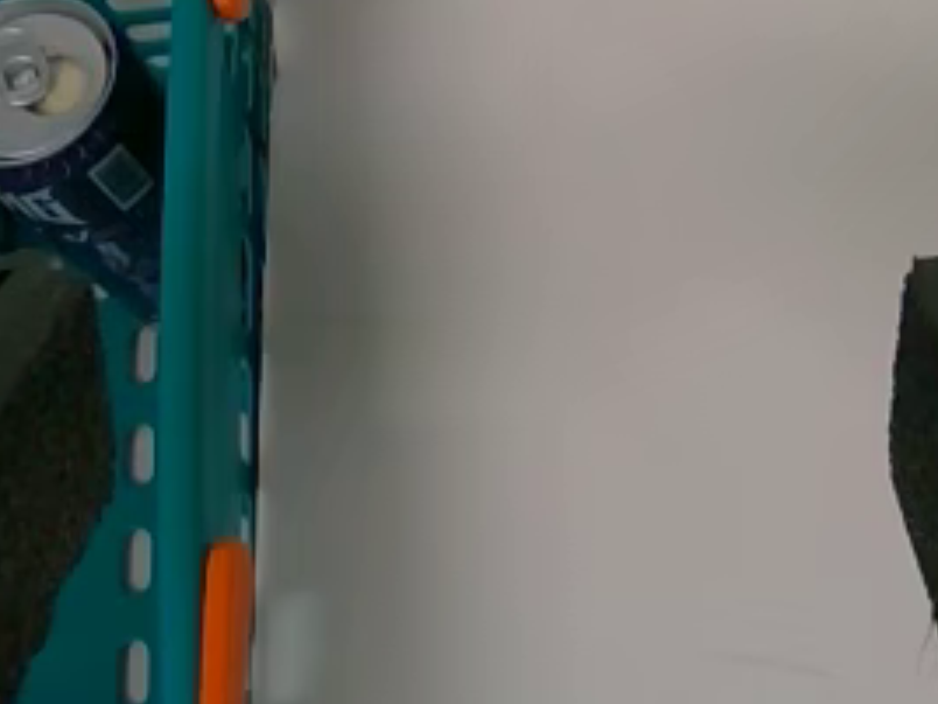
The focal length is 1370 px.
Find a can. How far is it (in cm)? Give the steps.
Position in the image: (43, 106)
Endpoints: (18, 214), (146, 70)
Size in pixels = √((146 − 18)² + (214 − 70)²) = 193 px
Real size ≈ 5.4 cm
Depth = focal length × real size / size in pixels = 1370 × 5.4 / 193 = 38.3 cm
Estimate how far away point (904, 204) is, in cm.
34.9
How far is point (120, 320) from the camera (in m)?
0.52
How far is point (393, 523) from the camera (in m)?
0.33
